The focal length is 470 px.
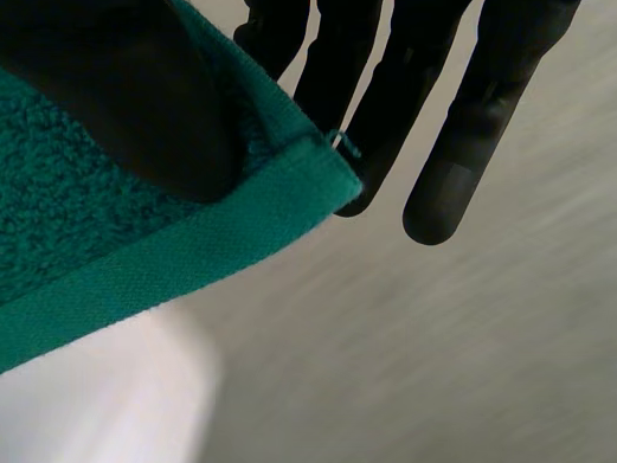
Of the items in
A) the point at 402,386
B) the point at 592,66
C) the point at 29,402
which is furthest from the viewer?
the point at 402,386

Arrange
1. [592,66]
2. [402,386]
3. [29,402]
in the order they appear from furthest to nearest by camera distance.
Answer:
1. [402,386]
2. [592,66]
3. [29,402]

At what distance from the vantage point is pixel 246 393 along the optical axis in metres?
0.687

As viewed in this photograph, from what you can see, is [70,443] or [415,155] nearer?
[70,443]

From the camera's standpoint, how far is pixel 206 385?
65.6 centimetres

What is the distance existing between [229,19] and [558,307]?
58.3cm

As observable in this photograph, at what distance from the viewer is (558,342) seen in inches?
26.76

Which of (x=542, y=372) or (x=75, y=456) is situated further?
(x=542, y=372)

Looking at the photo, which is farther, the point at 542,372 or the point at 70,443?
the point at 542,372

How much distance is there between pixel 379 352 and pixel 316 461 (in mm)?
208

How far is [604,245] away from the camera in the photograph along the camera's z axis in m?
0.644

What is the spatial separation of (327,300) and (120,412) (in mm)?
301

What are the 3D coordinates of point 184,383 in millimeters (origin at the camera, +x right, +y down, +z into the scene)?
(-163, 198, 603)

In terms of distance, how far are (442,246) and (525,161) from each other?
0.151 m

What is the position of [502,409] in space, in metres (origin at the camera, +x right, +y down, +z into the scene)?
(0.289, 0.265, 0.706)

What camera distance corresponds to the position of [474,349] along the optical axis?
2.228ft

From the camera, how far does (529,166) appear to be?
0.612 meters

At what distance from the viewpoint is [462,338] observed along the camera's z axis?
2.211 ft

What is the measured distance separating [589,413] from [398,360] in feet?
0.999

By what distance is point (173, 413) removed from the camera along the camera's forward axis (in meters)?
0.540

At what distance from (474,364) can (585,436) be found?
219 millimetres

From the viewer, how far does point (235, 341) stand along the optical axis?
26.15 inches

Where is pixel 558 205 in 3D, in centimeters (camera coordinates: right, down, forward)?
(32.9, -3.4, 62.7)
